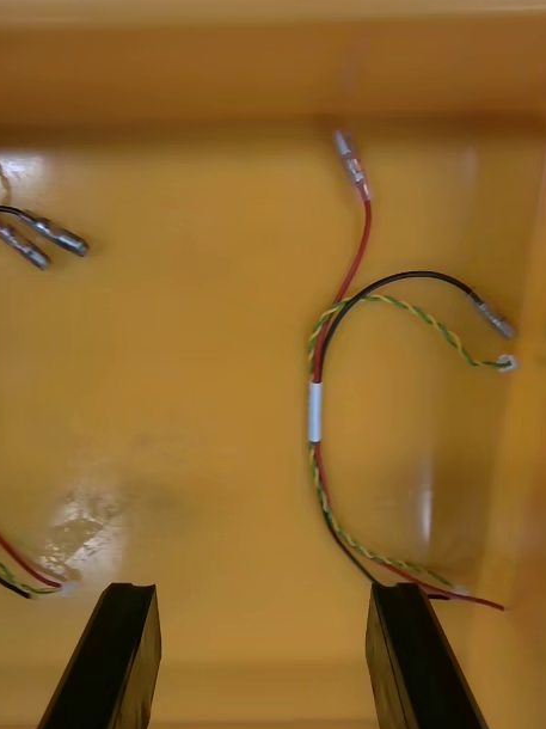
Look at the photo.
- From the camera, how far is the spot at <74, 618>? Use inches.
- 8.1 inches
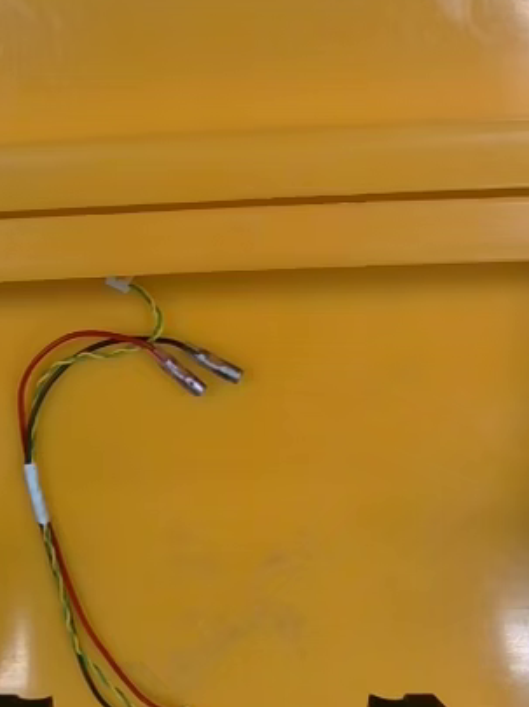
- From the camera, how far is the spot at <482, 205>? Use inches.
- 6.6 inches
